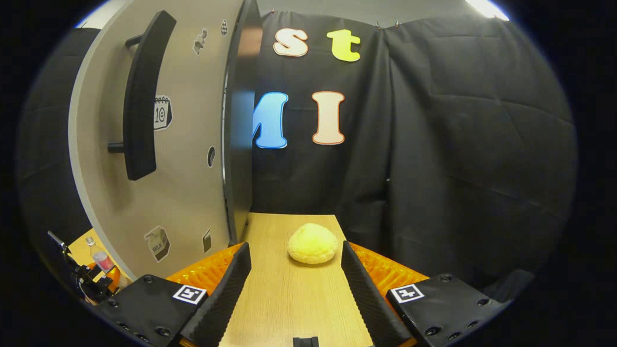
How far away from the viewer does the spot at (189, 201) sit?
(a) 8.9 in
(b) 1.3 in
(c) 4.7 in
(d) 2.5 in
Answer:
(a)
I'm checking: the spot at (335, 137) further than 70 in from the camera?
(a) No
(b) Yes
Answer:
(a)
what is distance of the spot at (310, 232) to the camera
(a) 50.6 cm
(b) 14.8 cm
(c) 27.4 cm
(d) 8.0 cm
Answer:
(a)
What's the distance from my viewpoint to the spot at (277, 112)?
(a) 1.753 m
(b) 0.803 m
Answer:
(b)
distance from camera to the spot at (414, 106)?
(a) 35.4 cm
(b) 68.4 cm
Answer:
(b)
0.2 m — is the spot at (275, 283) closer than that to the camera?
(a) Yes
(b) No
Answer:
(b)
